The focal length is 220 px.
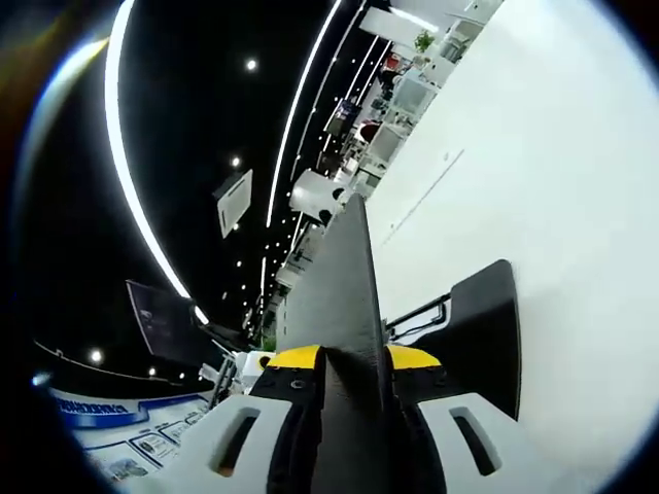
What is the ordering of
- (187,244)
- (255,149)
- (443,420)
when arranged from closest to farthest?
(443,420) < (187,244) < (255,149)

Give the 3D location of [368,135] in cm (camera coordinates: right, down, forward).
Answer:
(19.3, -133.5, 228.1)

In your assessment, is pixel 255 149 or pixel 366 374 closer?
pixel 366 374

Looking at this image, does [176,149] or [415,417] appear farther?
[176,149]

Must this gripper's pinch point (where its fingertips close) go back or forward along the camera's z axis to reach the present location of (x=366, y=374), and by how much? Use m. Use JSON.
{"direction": "back", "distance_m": 0.045}

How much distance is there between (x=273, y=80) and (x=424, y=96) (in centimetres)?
255.6

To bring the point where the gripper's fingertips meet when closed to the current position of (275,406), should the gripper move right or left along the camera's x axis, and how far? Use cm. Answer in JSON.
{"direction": "left", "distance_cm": 3.7}

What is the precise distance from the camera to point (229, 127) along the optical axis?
8.002ft

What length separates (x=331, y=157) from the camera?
345.4 centimetres

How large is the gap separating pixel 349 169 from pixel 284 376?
3.786 m

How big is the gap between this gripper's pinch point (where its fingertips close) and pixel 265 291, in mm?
5779

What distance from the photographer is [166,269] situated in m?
2.029

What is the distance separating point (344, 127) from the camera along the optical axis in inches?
114.66

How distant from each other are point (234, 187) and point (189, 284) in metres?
1.907

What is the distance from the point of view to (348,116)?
283.8 centimetres

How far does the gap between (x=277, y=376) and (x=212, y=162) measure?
3424mm

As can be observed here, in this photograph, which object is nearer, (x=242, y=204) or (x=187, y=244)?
(x=187, y=244)

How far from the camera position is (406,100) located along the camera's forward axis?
1.878m

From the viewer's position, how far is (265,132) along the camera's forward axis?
341.1cm

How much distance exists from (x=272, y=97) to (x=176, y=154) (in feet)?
6.759

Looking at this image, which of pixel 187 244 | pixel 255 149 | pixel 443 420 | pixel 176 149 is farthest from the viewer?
pixel 255 149

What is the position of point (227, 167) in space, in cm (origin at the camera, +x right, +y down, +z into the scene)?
(-200.2, -133.7, 291.5)

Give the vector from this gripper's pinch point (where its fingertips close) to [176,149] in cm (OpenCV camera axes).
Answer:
(-205.0, -122.8, 159.5)

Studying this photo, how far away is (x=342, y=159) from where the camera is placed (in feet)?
11.490

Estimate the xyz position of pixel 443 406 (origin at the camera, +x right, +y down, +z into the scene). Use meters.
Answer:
(0.032, 0.054, 0.056)

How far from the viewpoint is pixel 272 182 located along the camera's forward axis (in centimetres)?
451.4

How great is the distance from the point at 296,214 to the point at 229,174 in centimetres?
260.3
